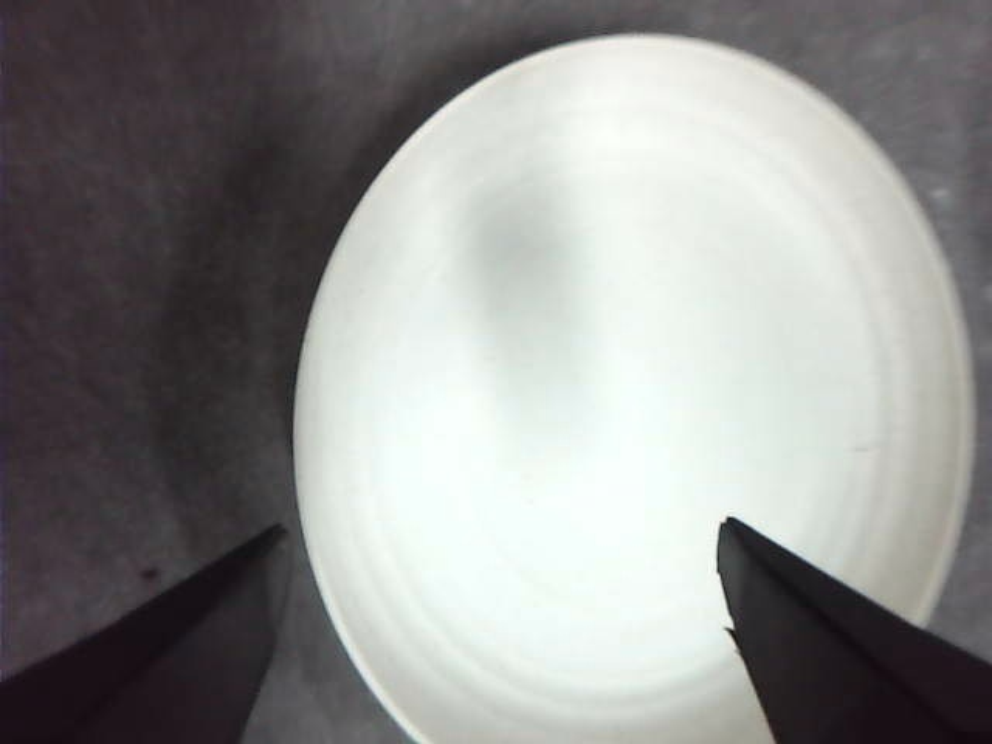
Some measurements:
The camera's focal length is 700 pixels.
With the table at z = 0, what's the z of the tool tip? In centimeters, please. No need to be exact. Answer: 7
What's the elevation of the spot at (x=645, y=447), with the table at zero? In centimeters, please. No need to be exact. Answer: 0
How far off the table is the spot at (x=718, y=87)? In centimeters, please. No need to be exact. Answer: 2
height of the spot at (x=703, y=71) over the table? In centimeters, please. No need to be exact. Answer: 2
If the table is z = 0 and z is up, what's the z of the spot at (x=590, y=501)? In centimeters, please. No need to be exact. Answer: 0
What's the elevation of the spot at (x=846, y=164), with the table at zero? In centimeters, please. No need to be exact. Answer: 2
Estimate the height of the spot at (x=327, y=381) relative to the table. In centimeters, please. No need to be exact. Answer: 2
